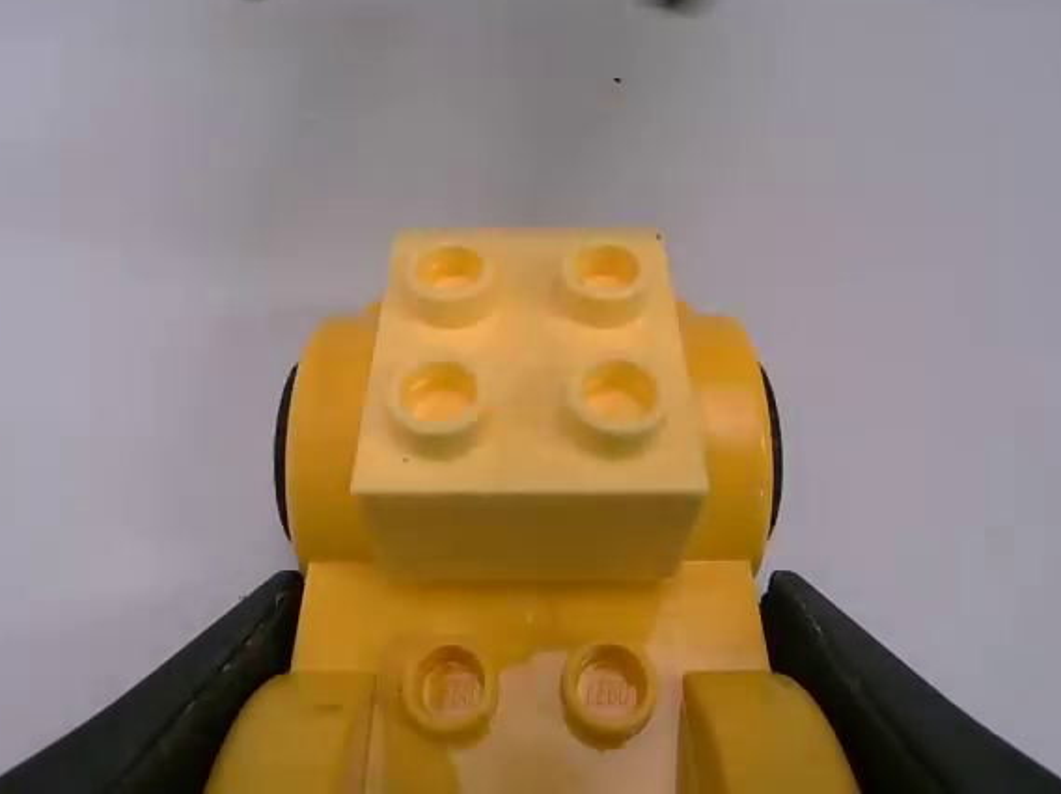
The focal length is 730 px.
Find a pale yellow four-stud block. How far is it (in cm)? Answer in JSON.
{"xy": [526, 524], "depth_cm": 6.9}
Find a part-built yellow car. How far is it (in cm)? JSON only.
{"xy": [526, 616], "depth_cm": 7.9}
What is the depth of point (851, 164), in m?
0.161
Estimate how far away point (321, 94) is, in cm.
16.7
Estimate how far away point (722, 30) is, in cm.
18.1
